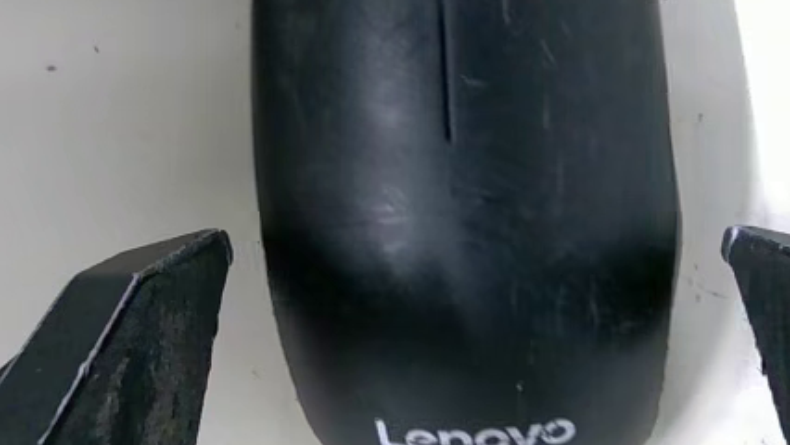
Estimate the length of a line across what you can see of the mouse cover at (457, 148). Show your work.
Real size: about 6.0 cm
Edge pixels: (254, 169), (667, 127)
Size in the image = sqrt((667 - 254)^2 + (169 - 127)^2) = 415 px
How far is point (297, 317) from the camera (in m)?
0.101
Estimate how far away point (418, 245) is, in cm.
9.2
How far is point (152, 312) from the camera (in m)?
0.076
